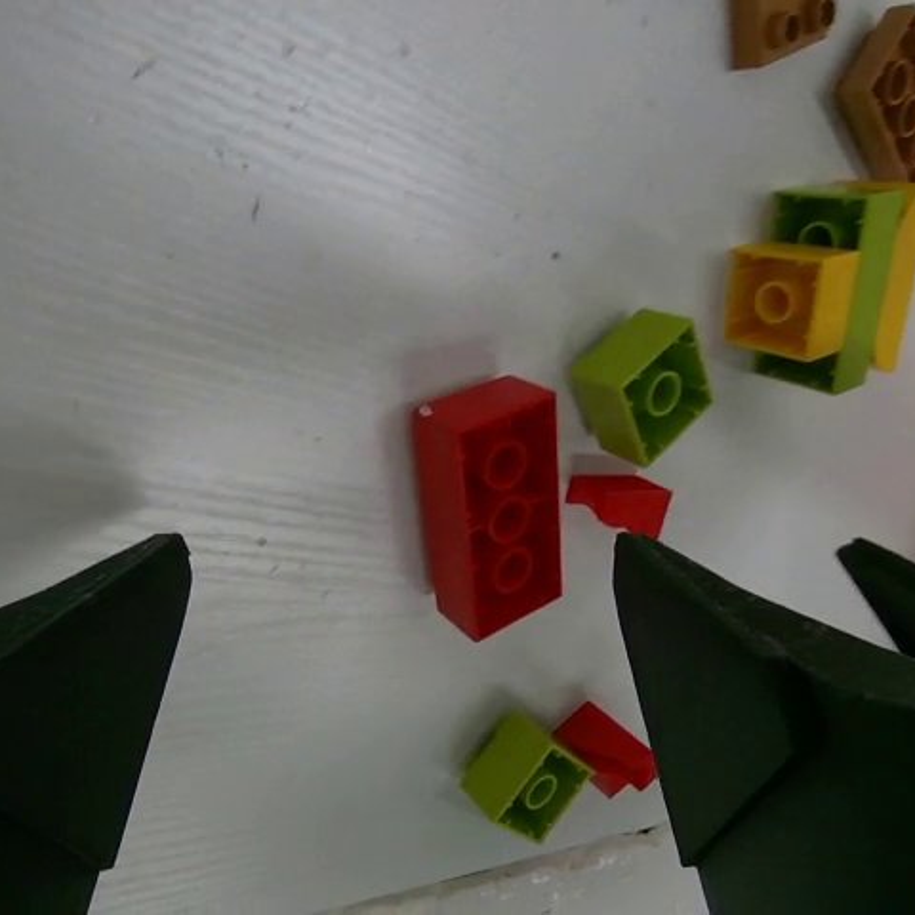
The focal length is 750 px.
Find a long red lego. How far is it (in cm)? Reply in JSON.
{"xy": [485, 439], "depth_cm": 18.5}
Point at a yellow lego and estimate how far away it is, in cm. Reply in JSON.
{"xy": [790, 290], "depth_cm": 22.8}
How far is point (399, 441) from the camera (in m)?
0.192
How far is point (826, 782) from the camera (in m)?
0.070
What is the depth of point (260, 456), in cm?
17.2
